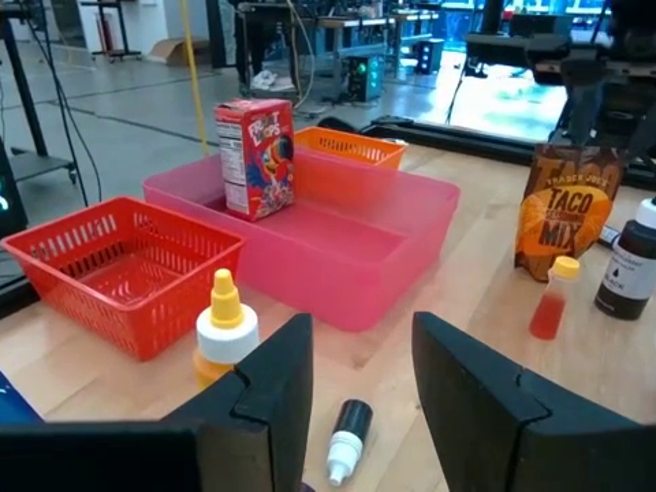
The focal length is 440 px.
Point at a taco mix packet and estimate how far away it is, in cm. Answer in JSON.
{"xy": [576, 176], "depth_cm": 37.1}
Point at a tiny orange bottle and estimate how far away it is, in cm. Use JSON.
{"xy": [228, 340], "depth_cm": 18.7}
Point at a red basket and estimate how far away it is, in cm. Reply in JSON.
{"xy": [119, 261], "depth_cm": 40.3}
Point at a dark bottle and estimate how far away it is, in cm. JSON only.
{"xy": [645, 245], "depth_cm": 32.7}
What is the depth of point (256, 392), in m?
0.067
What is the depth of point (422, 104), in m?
4.436
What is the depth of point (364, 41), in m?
4.980
